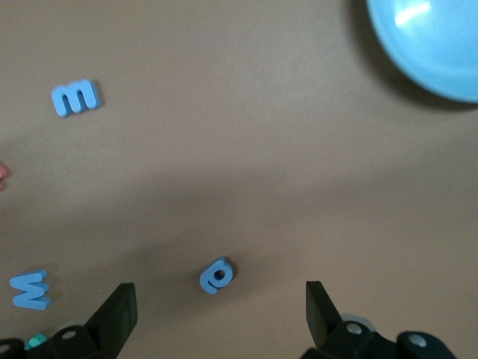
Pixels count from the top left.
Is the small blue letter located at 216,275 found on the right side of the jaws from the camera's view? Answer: No.
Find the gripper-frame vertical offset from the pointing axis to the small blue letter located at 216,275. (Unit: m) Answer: Down by 0.043 m.
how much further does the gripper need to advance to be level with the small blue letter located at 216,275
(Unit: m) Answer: Around 0.107 m.
